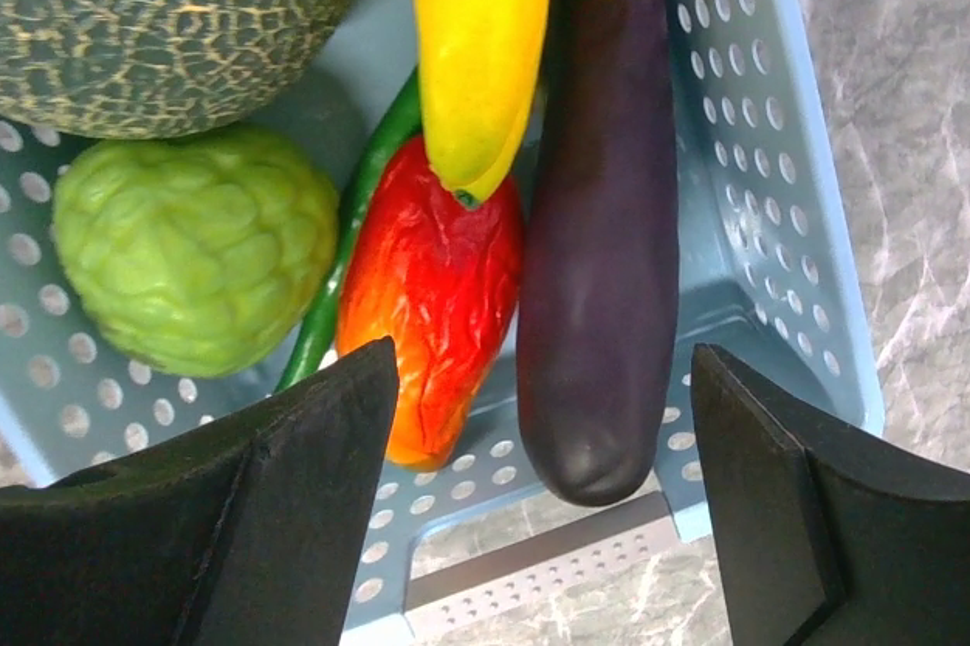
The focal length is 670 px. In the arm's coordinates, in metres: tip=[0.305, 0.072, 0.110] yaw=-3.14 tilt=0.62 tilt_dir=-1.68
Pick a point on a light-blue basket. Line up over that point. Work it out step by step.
Light-blue basket: pixel (769, 134)
Going straight down, the gripper lands at: (537, 299)
Offset right in the image ~ 0.063 m
Offset up in the image ~ 0.046 m
Image right, in the arm's axes = (cos(yaw), sin(yaw)) = (cos(-3.14), sin(-3.14)) = (-1.000, -0.002)
Image up, in the arm's axes = (-sin(yaw), cos(yaw)) = (0.002, -1.000)
Move = offset right * image right + offset up * image up = 0.063 * (-1.000, -0.002) + 0.046 * (0.002, -1.000) = (-0.063, -0.046) m
Target = tip + move = (0.305, 0.072) + (-0.063, -0.046) = (0.242, 0.026) m
Length of the move = sqrt((-0.063)**2 + (-0.046)**2) = 0.078 m
Lined up already (within 0.02 m)? 0.078 >= 0.02, so no
